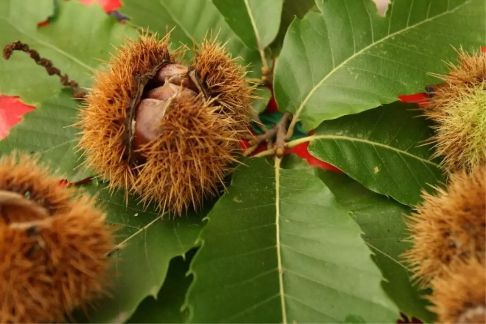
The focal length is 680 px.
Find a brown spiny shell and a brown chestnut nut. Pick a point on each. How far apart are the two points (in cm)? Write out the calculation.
Brown spiny shell: at (179, 127), depth ≈ 27.8 cm
Brown chestnut nut: at (173, 75), depth ≈ 29.9 cm
Offset across the image ≈ 2.4 cm
Depth offset = 29.9 - 27.8 = 2.1 cm
Total distance = sqrt(offset across the image^2 + depth offset^2) = sqrt(2.4^2 + 2.1^2) = 3.2 cm
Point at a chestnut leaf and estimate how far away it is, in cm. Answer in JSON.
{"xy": [381, 150], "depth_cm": 33.0}
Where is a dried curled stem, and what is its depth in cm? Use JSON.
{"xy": [44, 65], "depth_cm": 33.7}
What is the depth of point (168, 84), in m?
0.292
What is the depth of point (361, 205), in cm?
32.4
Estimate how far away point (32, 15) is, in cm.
37.5
